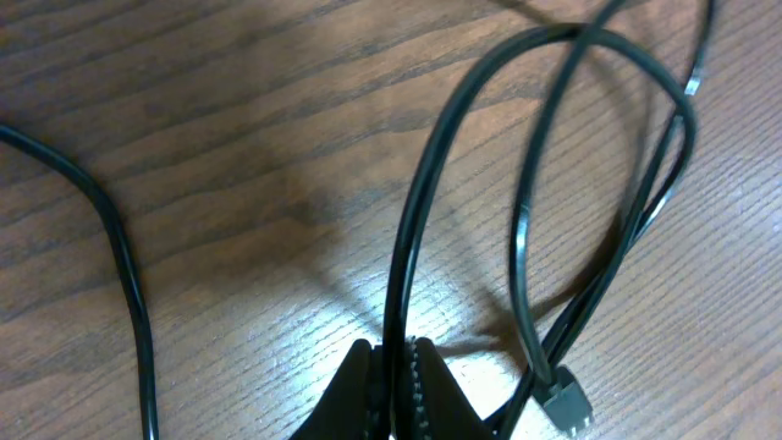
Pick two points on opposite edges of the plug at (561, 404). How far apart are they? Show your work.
Actual size ≈ 1.6 cm
Edges: (548, 415), (582, 390)
Size in the image = √((582 - 548)² + (415 - 390)²) = 42 px
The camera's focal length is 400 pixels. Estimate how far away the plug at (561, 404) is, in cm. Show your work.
Depth = focal length · actual size / size in the image = 400 · 1.6 / 42 = 15.2 cm
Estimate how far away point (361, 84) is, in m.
0.131
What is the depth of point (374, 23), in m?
0.130
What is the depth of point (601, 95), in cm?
15.4
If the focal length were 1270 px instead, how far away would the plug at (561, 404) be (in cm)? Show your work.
Depth = focal length · actual size / size in the image = 1270 · 1.6 / 42 = 48.4 cm
